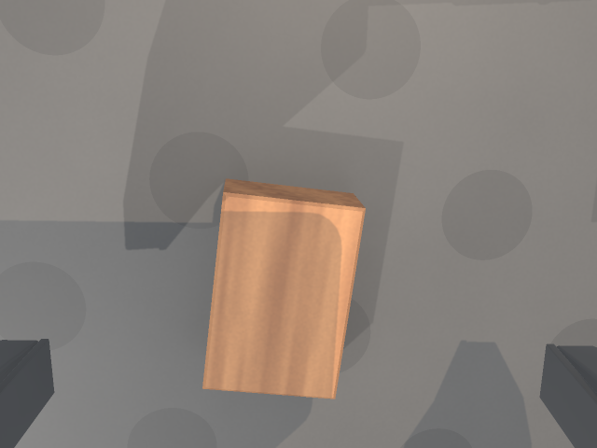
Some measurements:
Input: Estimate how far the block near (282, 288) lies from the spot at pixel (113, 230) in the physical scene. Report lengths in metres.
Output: 0.039
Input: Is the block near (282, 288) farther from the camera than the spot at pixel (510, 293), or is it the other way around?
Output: spot at pixel (510, 293)
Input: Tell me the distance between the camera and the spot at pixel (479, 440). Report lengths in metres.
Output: 0.153
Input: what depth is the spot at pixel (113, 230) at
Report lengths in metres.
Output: 0.133
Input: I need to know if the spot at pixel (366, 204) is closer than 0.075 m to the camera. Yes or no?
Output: No
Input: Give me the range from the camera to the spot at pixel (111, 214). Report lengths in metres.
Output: 0.132
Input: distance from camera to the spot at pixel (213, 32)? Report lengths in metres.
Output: 0.125
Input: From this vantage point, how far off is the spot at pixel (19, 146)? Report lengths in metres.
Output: 0.127
